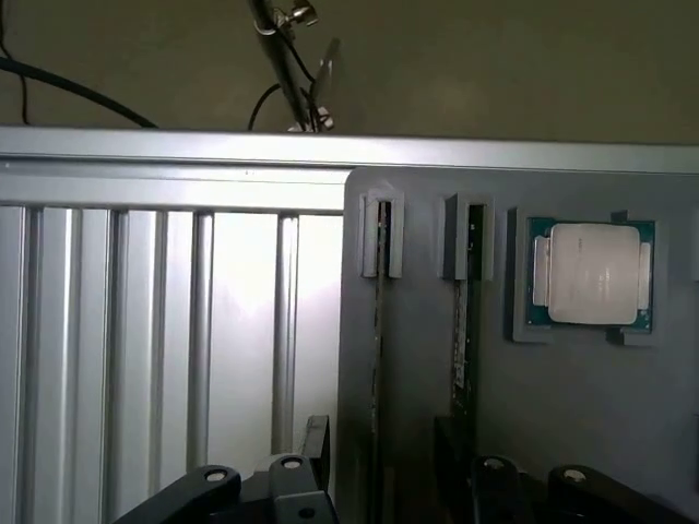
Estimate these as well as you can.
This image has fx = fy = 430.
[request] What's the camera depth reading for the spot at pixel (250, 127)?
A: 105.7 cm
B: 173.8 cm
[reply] A
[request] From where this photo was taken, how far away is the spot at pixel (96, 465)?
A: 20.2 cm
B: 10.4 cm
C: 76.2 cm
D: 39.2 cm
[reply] A
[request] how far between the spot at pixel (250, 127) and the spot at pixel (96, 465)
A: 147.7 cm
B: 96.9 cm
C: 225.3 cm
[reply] B
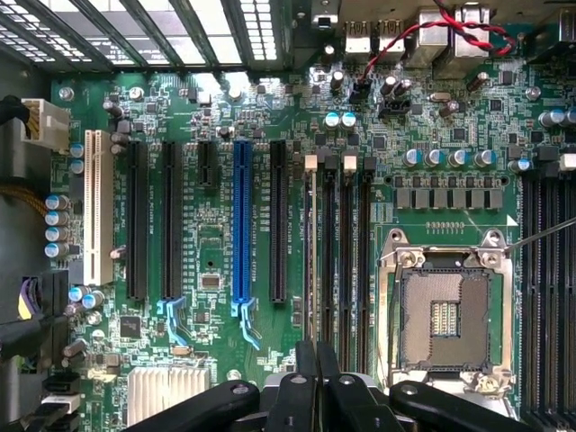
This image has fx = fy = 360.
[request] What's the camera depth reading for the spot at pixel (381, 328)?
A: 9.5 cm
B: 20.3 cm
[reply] B
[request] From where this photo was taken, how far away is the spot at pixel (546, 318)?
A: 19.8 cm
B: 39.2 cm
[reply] A
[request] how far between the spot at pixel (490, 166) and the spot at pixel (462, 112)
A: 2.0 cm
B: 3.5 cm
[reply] B
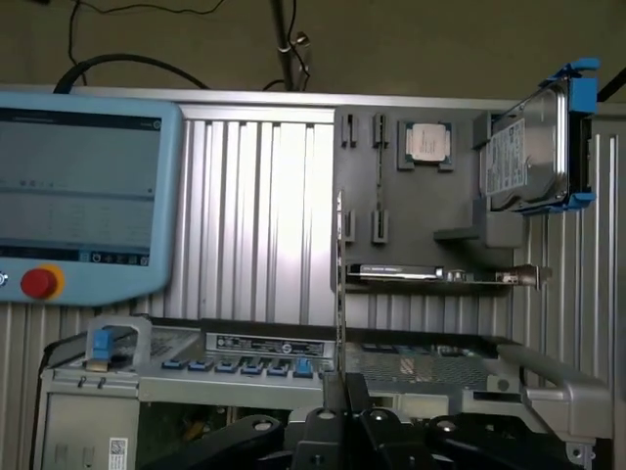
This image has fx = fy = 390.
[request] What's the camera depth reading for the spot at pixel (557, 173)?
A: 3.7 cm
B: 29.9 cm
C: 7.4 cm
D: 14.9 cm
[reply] B
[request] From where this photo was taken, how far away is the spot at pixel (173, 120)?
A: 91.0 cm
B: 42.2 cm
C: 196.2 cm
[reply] B
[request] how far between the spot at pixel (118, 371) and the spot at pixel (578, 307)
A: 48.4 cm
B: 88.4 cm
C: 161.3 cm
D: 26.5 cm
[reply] A
